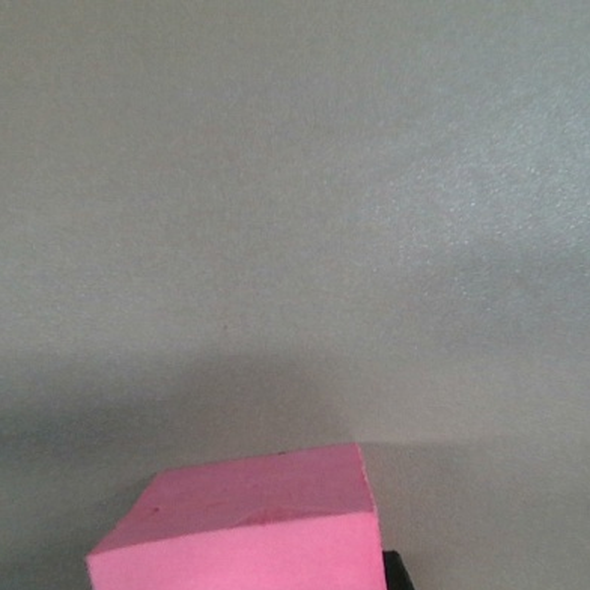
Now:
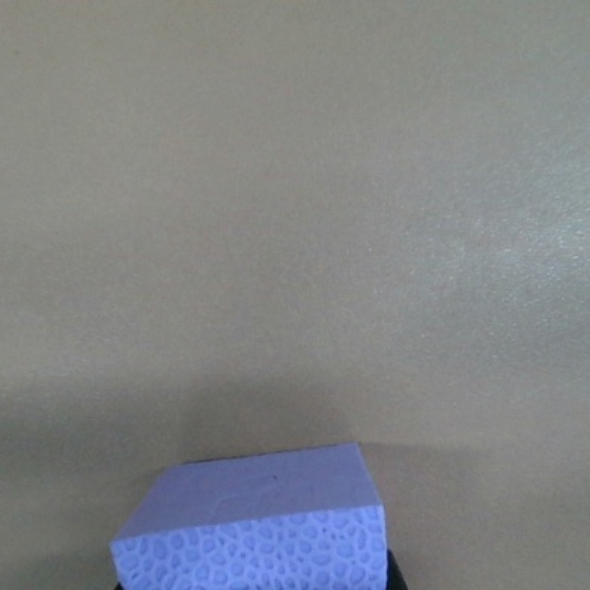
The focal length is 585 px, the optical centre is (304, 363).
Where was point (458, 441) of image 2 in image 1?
[487, 139]
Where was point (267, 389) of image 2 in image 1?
[269, 78]
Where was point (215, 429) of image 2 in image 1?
[210, 127]
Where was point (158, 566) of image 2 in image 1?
moved
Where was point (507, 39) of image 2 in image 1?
out of view
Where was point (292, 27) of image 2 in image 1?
out of view
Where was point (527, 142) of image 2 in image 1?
out of view
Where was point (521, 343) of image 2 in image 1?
[563, 22]
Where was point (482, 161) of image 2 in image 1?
out of view
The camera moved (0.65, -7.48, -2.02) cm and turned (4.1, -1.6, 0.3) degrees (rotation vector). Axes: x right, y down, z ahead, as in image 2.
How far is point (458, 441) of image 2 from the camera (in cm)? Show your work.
In image 1: (487, 139)
Lens distortion: small
Without the rotation = (487, 139) rotated by (-4.1, 1.6, -0.3) degrees = (499, 183)
Disparity in y = 183 - 441 = -258 px
Pixels from centre = 183 - 363 = -180 px
Depth = (focal length * move down - pixels from centre * move ahead) / disparity = (585 * (-7.48) - (-180) * (-2.02)) / (-258) = (-4375.8 - 363.6) / (-258) = -4739.4 / (-258) = 18.4 cm
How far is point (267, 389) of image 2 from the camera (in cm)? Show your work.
In image 1: (269, 78)
Lens distortion: small
Without the rotation = (269, 78) rotated by (-4.1, 1.6, -0.3) degrees = (285, 129)
Disparity in y = 129 - 389 = -260 px
Pixels from centre = 129 - 363 = -234 px
Depth = (focal length * move down - pixels from centre * move ahead) / disparity = (585 * (-7.48) - (-234) * (-2.02)) / (-260) = (-4375.8 - 472.68) / (-260) = -4848.48 / (-260) = 18.6 cm
